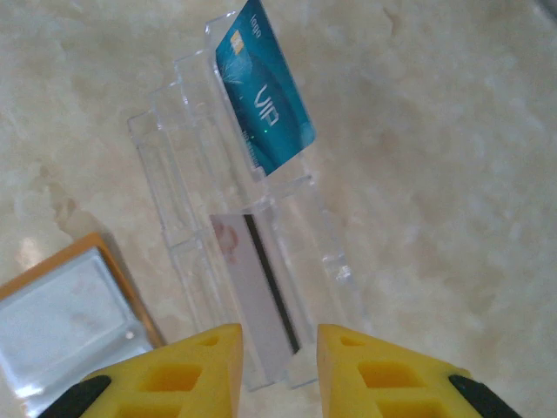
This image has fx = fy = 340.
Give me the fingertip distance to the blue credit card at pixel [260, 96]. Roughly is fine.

14 centimeters

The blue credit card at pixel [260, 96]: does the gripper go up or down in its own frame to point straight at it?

up

